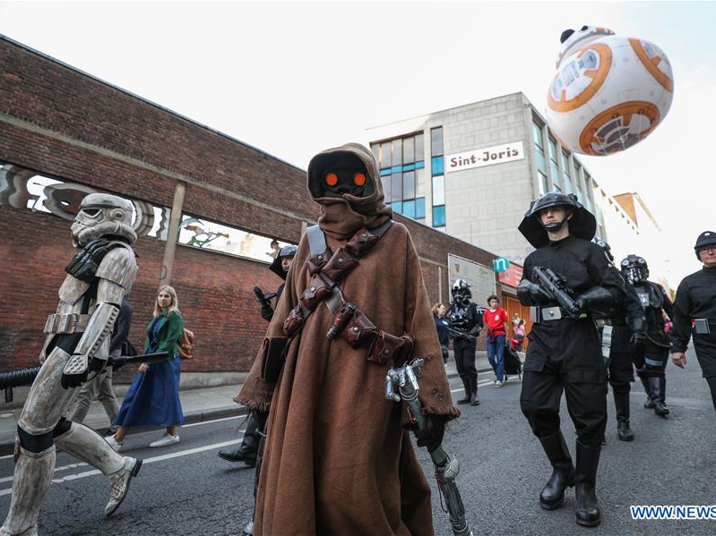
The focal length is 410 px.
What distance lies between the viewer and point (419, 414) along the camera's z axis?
5.25 ft

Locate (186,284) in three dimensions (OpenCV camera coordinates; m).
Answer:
(-4.06, 0.39, 9.92)

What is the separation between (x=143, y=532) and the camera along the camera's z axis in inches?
107

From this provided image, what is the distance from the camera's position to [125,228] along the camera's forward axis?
311 cm

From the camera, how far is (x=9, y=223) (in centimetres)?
758

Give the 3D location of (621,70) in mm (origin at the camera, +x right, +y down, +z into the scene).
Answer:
(3607, -2709, 5546)

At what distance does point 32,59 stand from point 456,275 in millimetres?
17221

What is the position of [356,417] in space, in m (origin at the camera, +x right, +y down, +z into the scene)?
(-0.01, 0.58, 1.59)

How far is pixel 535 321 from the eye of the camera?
3.18 metres

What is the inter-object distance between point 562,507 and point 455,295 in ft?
18.3

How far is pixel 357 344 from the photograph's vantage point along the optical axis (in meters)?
1.67

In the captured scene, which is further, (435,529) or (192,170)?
(192,170)

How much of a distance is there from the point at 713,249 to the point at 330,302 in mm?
4167

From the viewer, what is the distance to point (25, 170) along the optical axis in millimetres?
7832

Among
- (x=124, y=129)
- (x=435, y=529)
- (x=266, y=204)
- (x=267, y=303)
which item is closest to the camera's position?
(x=435, y=529)

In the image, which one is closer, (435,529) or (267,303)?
(435,529)

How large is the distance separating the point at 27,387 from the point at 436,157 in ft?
97.9

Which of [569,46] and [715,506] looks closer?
[715,506]

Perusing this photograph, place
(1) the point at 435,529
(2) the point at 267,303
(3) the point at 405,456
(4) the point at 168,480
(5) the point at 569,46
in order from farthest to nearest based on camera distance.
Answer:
(5) the point at 569,46 → (2) the point at 267,303 → (4) the point at 168,480 → (1) the point at 435,529 → (3) the point at 405,456

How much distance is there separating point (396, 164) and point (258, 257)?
24312 mm

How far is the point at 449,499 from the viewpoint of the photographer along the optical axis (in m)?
1.78

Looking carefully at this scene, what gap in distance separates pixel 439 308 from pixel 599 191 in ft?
141

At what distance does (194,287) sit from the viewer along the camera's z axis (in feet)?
33.0
